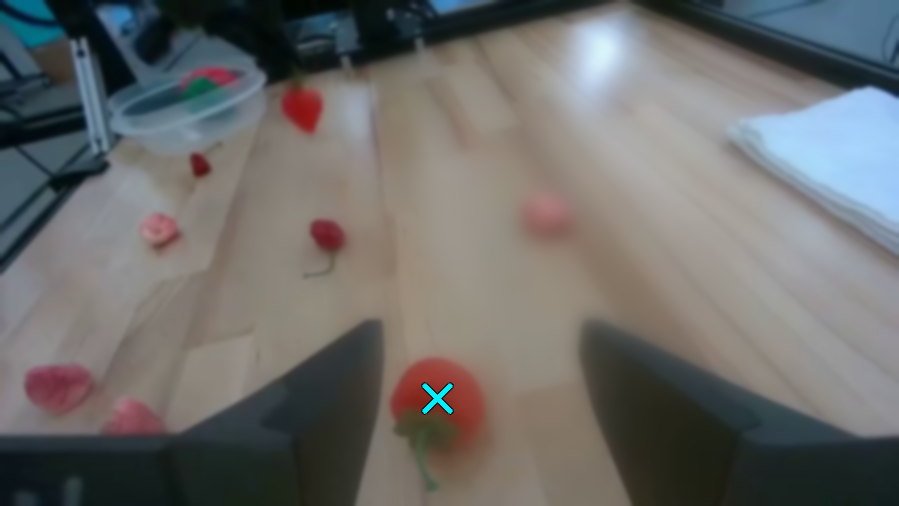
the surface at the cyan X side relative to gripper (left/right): Left.
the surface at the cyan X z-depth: 7 in.
